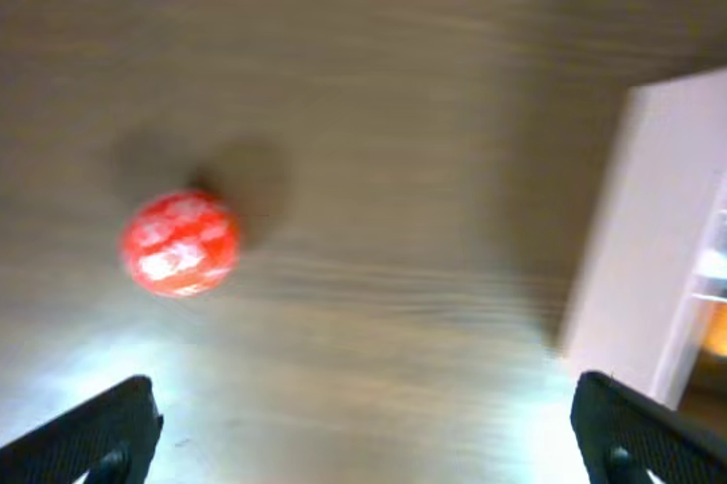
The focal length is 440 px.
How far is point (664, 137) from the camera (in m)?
0.228
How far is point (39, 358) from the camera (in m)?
0.339
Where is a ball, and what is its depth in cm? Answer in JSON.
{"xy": [178, 241], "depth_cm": 24.6}
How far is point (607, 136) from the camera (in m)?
0.271
